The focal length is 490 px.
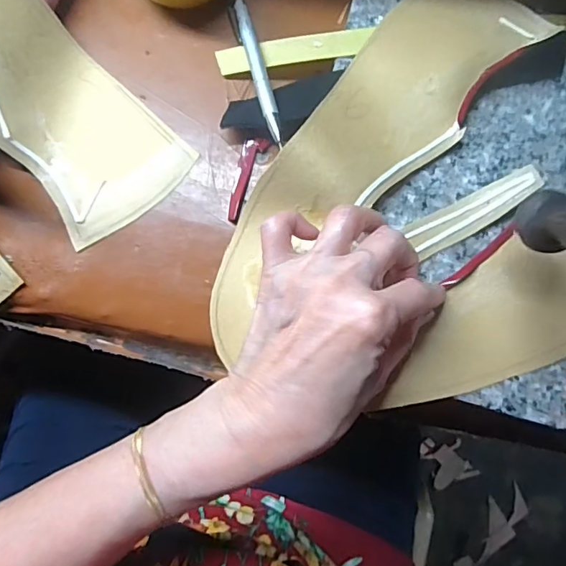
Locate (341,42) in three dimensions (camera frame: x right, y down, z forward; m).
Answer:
(0.039, -0.159, 0.308)

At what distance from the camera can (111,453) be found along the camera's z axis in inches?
9.87

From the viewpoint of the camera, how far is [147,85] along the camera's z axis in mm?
327

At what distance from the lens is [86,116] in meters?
0.32

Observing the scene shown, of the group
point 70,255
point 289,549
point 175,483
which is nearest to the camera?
point 175,483

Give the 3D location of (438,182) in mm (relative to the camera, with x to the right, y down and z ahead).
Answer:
(98, -65, 301)

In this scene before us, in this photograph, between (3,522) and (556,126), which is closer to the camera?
(3,522)

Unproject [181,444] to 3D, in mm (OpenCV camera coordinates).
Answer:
(-47, 73, 234)

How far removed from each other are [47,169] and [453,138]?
10.35 inches

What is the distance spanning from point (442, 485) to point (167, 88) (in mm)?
828

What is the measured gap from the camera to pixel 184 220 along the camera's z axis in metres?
0.32

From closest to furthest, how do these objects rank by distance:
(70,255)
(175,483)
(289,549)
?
(175,483) < (70,255) < (289,549)

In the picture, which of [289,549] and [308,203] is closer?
[308,203]

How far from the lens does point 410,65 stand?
29.5 cm

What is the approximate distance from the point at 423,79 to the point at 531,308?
0.15 metres

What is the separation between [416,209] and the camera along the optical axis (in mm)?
299

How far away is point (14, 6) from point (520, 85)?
0.33 metres

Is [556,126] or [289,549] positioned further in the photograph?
[289,549]

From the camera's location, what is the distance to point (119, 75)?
0.33m

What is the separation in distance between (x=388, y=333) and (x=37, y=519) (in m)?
0.18

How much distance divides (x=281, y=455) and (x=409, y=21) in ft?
0.88

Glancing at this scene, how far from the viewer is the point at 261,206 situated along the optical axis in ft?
0.96

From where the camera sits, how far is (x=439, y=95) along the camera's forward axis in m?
0.30
